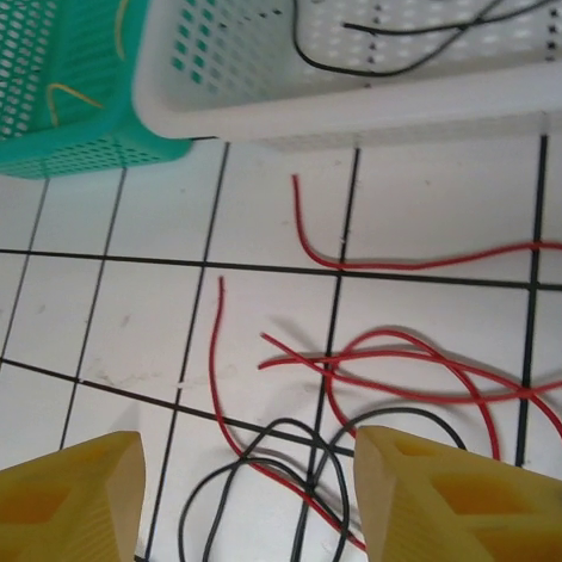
- The white basket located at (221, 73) closer than 20 centimetres to the fingertips? (yes/no)
- no
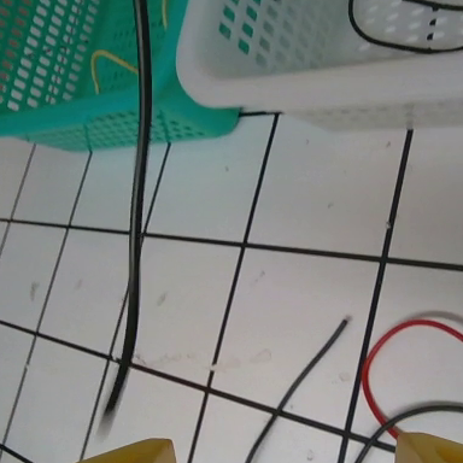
- The white basket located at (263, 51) closer than 10 centimetres to the fingertips? (yes/no)
- no
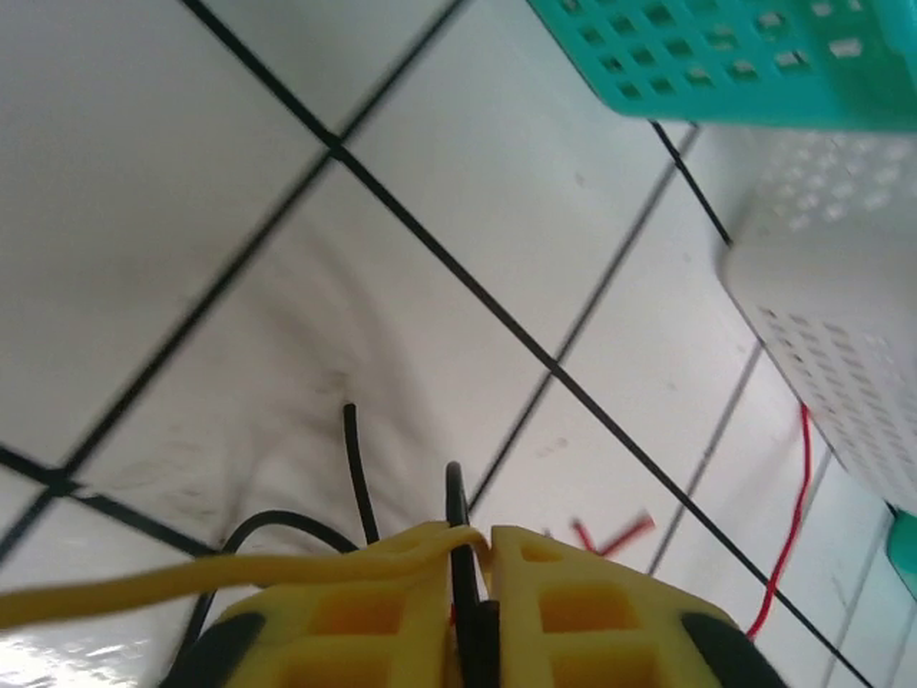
- The teal basket located at (778, 63) closer than 7 centimetres to the fingertips? (yes/no)
- no
